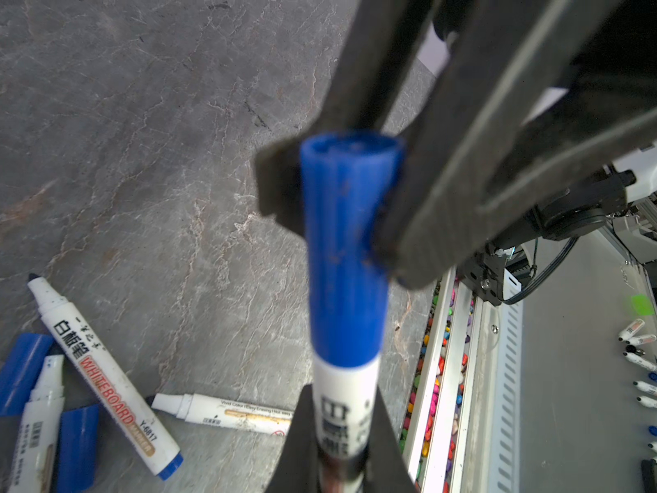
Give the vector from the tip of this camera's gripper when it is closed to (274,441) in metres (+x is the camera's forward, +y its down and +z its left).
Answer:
(0.090, 0.070, 0.037)

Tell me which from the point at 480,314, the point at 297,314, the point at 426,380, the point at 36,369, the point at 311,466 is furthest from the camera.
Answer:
the point at 480,314

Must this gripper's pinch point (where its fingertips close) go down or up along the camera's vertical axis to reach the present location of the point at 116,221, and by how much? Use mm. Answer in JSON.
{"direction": "up", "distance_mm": 65}

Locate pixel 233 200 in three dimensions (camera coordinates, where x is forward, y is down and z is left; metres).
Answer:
(0.228, -0.035, 0.078)

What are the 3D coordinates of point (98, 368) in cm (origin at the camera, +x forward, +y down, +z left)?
(14.8, 6.0, 12.0)

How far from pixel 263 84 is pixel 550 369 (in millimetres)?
469

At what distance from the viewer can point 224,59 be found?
27.4 centimetres

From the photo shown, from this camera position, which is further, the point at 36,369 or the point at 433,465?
the point at 433,465

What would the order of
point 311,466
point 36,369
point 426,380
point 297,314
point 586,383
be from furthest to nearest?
point 586,383
point 426,380
point 297,314
point 36,369
point 311,466

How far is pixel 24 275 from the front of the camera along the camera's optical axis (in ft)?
0.515

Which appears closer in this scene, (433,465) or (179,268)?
(179,268)

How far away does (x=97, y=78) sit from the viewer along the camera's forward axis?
0.690ft

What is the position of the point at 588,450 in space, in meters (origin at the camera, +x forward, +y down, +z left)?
(0.332, 0.230, -0.315)

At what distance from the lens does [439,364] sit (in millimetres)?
279

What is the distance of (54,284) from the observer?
0.530 feet

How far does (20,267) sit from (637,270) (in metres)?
1.004

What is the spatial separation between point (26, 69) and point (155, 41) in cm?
9.4

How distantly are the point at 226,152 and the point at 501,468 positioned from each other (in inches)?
14.71

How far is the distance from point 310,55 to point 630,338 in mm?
670

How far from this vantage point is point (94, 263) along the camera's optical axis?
17.3cm

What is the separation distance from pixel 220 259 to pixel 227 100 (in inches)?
5.73

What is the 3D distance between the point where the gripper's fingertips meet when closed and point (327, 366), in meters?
0.053

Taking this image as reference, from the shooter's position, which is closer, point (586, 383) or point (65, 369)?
point (65, 369)

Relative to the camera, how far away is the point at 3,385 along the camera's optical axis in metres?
0.133

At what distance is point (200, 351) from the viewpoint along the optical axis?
18.3cm

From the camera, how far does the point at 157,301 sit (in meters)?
0.181

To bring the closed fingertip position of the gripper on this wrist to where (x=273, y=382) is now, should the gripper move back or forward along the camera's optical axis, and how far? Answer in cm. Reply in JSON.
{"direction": "forward", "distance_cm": 10.2}
